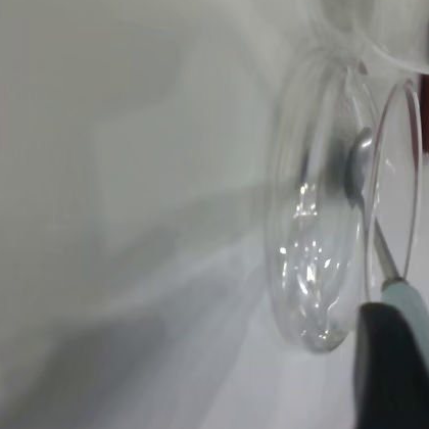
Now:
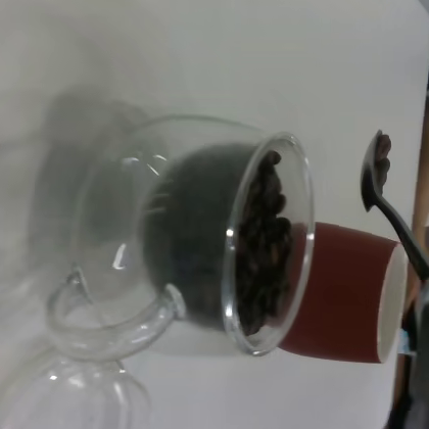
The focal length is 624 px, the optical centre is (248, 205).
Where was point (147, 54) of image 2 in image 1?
out of view
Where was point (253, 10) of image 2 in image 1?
out of view
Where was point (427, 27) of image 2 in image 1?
out of view
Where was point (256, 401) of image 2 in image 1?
[419, 230]
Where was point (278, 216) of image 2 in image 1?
out of view
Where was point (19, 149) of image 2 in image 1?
out of view
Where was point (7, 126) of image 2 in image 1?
out of view
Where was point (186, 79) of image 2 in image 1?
out of view
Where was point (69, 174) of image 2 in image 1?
out of view
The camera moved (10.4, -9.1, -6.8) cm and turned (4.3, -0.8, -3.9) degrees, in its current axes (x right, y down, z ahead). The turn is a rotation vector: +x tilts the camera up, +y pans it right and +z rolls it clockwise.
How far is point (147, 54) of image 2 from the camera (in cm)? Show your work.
Same point in image 1: out of view, so can't triangulate
Depth by eye ≈ 28.8 cm
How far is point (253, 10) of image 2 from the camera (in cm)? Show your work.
Same point in image 1: out of view, so can't triangulate
Depth by eye ≈ 38.0 cm
